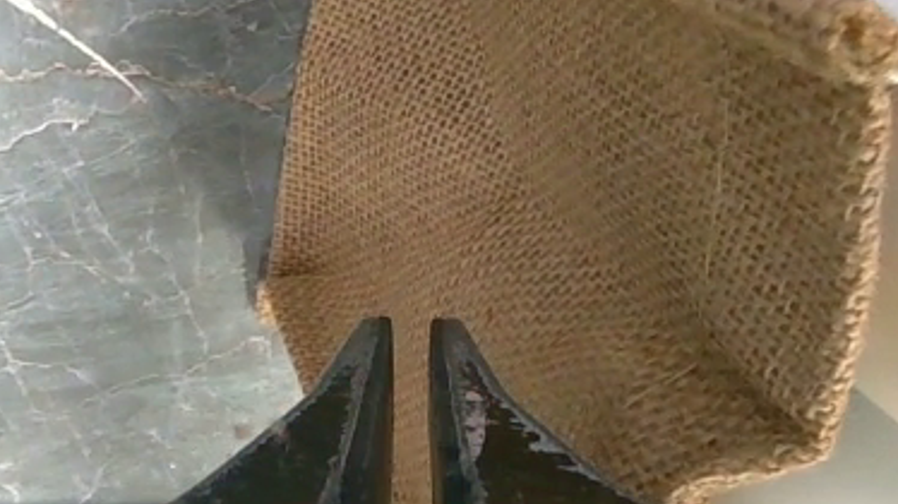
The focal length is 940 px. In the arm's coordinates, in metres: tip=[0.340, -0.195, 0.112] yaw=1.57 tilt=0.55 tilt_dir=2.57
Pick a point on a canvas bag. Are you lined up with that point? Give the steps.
Canvas bag: at (587, 140)
Spot straight below the gripper: (288, 142)
Gap right in the image ≈ 0.031 m
Gap up in the image ≈ 0.027 m
Image right, in the arm's axes = (cos(yaw), sin(yaw)) = (cos(1.57), sin(1.57)) = (0.001, 1.000)
Image up, in the arm's axes = (-sin(yaw), cos(yaw)) = (-1.000, 0.001)
Move = gap right × image right + gap up × image up = 0.031 × (0.001, 1.000) + 0.027 × (-1.000, 0.001) = (-0.027, 0.031) m
Goal = tip + move = (0.340, -0.195) + (-0.027, 0.031) = (0.313, -0.164) m
Distance to move = √((-0.027)² + 0.031²) = 0.041 m
Lined up (within 0.02 m)? 0.041 ≥ 0.02, so no
